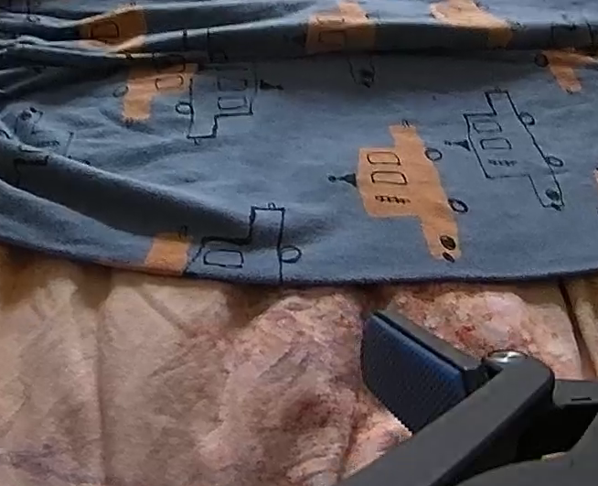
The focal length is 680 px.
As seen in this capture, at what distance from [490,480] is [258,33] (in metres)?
0.342

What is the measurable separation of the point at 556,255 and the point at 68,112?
25.7 cm

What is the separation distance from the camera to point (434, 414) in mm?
117

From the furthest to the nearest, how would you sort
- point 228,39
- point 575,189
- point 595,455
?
1. point 228,39
2. point 575,189
3. point 595,455

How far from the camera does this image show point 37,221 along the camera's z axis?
0.277 m

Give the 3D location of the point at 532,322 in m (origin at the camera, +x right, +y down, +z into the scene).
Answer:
(0.097, 0.034, 0.269)

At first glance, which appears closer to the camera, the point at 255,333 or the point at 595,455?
the point at 595,455

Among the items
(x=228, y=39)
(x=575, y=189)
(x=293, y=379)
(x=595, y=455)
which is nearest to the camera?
(x=595, y=455)

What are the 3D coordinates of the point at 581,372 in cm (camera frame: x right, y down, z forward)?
(11.4, 5.3, 25.3)

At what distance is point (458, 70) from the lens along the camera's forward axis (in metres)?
0.396

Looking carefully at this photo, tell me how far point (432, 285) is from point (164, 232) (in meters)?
0.114

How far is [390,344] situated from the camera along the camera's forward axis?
0.138 meters

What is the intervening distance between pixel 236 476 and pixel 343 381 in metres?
0.051

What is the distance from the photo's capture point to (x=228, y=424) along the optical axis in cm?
22.7

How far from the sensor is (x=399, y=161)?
33.0 centimetres

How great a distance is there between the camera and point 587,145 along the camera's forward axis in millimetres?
355

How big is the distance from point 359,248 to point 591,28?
0.864ft

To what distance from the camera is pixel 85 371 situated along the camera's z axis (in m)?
0.234

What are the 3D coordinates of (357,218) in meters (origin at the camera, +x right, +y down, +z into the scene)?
(0.025, -0.010, 0.297)

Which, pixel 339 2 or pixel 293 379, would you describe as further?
pixel 339 2

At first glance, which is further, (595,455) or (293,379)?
(293,379)

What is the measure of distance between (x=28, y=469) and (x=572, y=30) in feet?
1.321

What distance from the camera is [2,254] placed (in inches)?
10.65
